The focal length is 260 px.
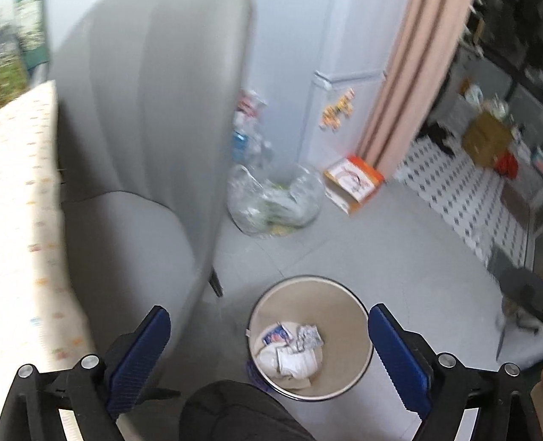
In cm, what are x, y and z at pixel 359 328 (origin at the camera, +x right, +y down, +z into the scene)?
(18.2, 21.9, 48.4)

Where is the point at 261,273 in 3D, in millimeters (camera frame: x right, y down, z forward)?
(-37, 194, 949)

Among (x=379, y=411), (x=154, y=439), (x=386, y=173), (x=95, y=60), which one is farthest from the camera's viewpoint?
(x=386, y=173)

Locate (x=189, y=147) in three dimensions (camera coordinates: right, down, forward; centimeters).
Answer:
(-12.0, -10.9, 36.4)

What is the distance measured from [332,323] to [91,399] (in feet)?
2.003

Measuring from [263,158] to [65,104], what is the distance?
81.0cm

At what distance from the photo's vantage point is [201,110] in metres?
0.311

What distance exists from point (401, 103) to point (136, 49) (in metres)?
1.044

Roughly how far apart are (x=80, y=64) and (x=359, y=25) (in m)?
0.763

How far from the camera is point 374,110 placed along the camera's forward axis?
1.092 meters

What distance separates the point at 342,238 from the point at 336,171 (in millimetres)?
318

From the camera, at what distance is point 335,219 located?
3.758 feet

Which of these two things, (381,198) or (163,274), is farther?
(381,198)

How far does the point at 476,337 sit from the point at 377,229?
0.748 meters

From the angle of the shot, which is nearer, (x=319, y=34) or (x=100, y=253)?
(x=100, y=253)

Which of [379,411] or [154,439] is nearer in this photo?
[154,439]

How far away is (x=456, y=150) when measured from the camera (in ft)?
6.042

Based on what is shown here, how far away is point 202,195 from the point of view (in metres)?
0.377

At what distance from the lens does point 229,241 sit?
1011 mm

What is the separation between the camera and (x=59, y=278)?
0.151 m

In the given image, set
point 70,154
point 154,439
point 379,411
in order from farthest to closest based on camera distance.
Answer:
point 379,411, point 154,439, point 70,154

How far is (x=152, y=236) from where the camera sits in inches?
19.30

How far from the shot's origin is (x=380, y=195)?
1.288m
